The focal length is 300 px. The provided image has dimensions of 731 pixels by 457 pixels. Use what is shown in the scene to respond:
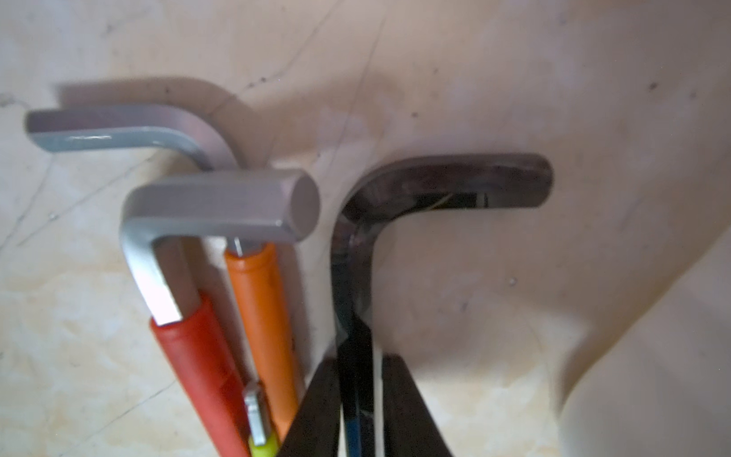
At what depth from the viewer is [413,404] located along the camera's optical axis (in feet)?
0.253

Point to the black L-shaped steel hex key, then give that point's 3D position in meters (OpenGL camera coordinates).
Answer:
(451, 180), at (0.019, 0.010, -0.066)

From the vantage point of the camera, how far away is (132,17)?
0.183 feet

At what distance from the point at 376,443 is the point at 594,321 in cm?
7.9

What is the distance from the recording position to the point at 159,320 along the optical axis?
0.073 metres

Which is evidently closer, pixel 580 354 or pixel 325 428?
pixel 325 428

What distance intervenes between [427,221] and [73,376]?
0.124 meters

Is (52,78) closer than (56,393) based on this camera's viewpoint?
Yes

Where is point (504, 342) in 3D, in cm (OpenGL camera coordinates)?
(4.2, -3.2, -9.5)

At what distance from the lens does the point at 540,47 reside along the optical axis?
61mm

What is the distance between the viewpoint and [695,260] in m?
0.083

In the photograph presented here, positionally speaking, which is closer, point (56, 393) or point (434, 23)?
point (434, 23)

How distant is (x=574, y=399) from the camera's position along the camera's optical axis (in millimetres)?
102

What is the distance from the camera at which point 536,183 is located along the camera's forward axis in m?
0.068

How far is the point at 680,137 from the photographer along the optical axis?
0.228 feet

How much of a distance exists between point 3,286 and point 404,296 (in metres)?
0.114

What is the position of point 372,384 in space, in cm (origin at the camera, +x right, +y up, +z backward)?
(0.2, -4.3, -9.2)

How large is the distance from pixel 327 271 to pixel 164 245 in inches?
1.55

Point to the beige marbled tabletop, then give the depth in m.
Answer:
[530, 40], 0.060 m

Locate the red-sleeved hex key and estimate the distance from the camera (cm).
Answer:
(200, 356), 7.8 cm
